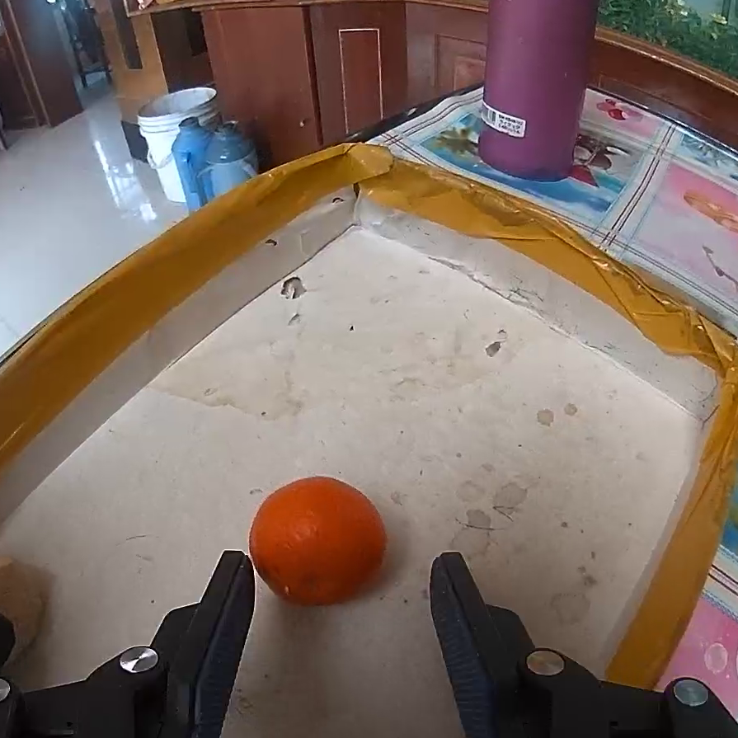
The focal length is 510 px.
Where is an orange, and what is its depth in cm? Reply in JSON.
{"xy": [318, 539], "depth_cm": 12.5}
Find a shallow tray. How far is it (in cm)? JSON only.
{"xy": [721, 461], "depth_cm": 11.6}
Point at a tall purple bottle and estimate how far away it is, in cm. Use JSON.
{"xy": [539, 32], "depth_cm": 19.1}
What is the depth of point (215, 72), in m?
1.234
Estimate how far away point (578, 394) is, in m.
0.169
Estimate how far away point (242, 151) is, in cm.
126.3
